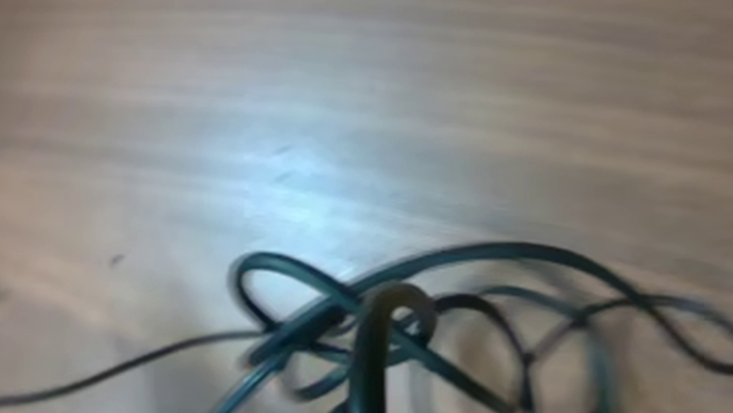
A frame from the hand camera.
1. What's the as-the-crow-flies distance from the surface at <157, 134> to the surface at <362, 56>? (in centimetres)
19 cm
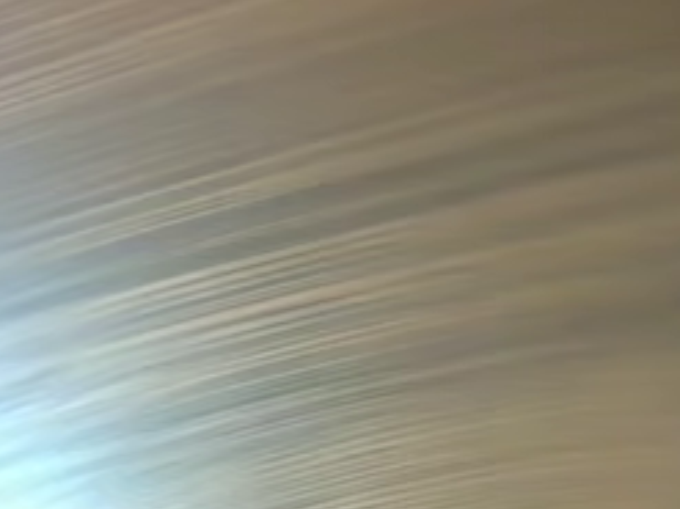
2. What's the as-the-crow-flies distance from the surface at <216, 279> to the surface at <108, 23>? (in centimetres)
8 cm
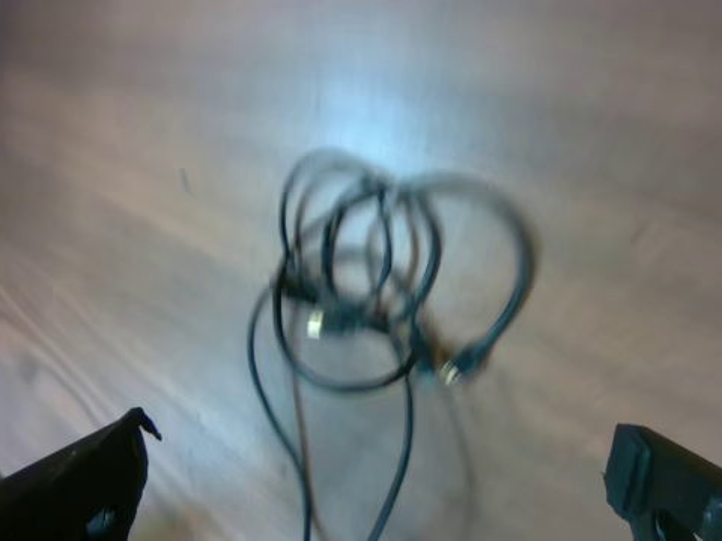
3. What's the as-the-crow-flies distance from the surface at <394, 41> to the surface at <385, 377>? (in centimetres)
25 cm
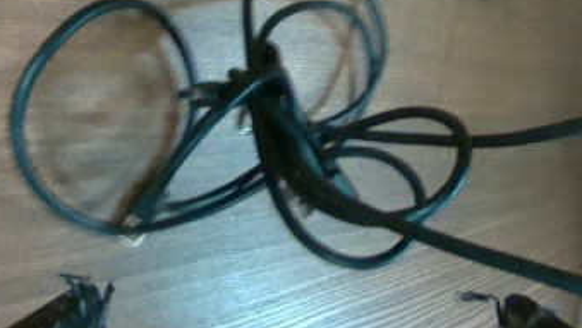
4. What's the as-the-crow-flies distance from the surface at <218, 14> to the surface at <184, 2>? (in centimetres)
2 cm
